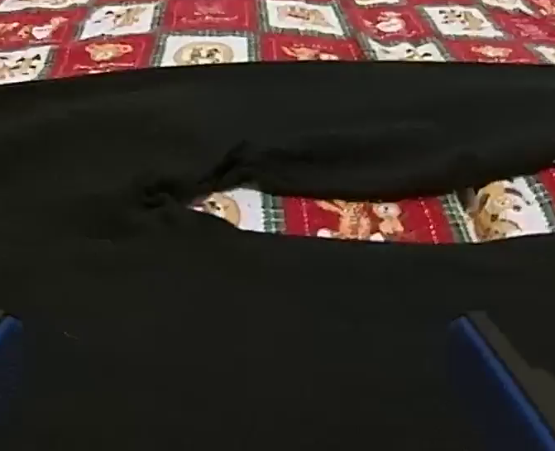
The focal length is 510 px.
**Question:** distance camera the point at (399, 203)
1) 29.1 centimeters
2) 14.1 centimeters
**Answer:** 1

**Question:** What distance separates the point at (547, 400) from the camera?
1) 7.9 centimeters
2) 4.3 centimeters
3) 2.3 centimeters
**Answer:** 1

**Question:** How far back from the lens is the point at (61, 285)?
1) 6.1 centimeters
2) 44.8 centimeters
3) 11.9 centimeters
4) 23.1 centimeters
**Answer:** 4

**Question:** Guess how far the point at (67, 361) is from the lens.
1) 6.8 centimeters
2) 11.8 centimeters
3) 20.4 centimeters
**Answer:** 3

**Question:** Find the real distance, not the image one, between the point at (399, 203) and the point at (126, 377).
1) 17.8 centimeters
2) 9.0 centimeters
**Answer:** 1

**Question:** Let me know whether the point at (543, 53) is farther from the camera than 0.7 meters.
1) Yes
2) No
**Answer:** 2

